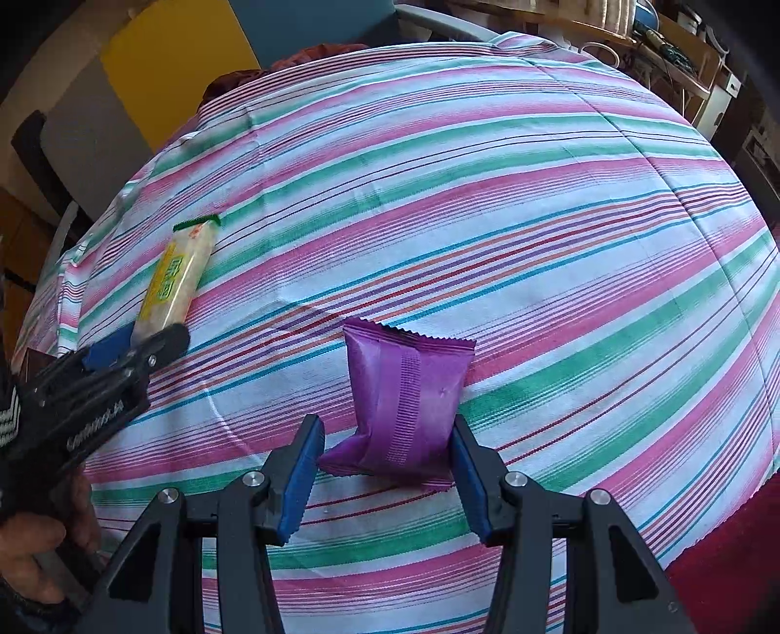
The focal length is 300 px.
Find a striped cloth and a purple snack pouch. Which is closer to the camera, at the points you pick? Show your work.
Striped cloth: at (536, 196), depth ≈ 15.3 cm
Purple snack pouch: at (404, 400), depth ≈ 10.6 cm
Comparison: 10.6 < 15.3
Closer: purple snack pouch
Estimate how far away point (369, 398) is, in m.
0.105
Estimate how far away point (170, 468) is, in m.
0.140
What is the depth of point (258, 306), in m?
0.162
